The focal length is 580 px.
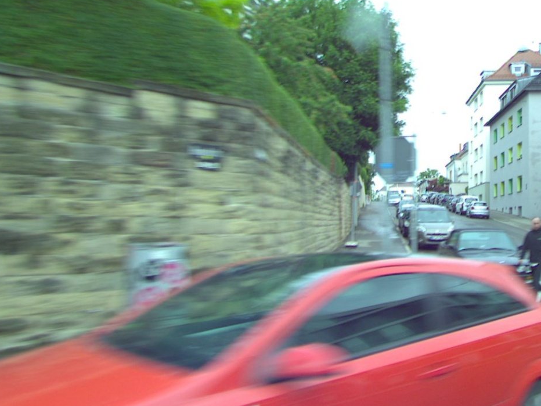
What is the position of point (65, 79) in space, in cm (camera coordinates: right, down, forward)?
(-228, -133, 690)

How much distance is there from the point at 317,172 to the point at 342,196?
914 centimetres

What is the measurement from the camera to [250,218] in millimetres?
8006

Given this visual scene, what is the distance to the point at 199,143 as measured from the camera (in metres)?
7.58

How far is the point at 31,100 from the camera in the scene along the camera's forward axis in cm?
671

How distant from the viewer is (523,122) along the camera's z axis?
47221 millimetres

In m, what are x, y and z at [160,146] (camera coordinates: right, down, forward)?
(-1.34, -0.67, 7.42)

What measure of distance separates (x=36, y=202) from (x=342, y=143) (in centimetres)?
2565

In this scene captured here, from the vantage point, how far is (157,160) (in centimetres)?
737

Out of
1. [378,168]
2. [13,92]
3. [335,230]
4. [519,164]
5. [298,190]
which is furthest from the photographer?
[519,164]

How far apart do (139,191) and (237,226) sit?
139 centimetres

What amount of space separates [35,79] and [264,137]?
3298 millimetres

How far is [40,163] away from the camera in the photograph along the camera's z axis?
6.64 meters

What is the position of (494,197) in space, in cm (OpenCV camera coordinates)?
(2405, -66, 5952)

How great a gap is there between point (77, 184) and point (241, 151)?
7.15ft

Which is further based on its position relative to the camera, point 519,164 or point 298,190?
point 519,164

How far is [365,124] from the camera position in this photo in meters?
34.9

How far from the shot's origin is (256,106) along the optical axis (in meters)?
8.31

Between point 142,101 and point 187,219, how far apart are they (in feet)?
4.92

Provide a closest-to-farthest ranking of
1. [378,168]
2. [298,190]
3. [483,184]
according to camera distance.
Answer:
[378,168], [298,190], [483,184]

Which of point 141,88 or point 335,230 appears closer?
point 141,88

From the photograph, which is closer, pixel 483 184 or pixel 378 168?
pixel 378 168

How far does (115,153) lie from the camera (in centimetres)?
713
